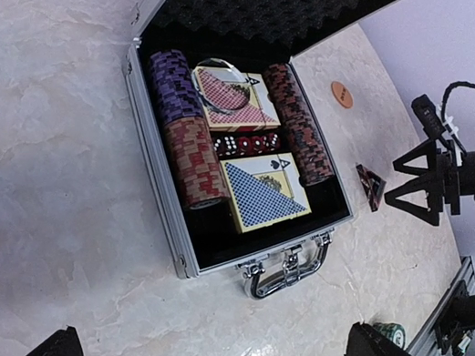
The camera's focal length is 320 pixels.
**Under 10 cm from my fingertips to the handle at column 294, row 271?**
no

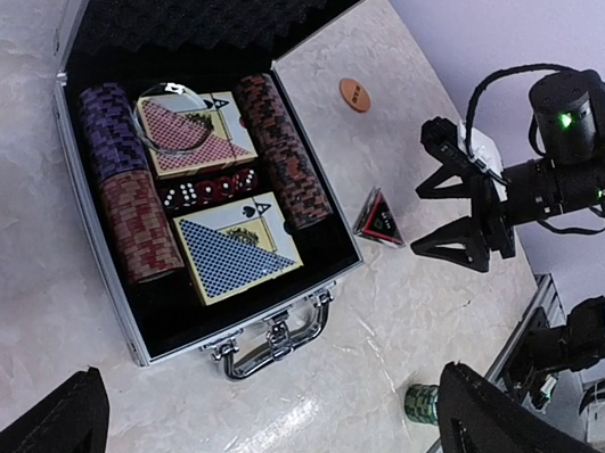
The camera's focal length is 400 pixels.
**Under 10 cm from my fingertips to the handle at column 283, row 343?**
no

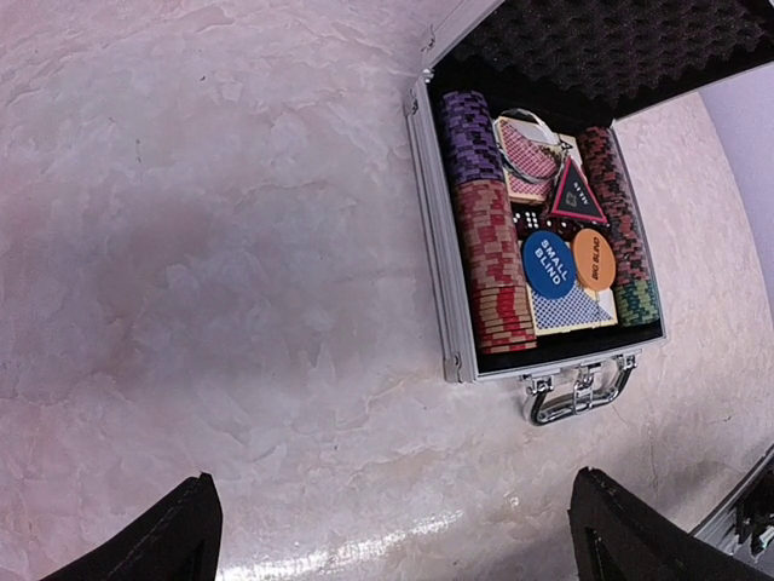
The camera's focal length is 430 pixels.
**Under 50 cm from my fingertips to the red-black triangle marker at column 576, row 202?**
yes

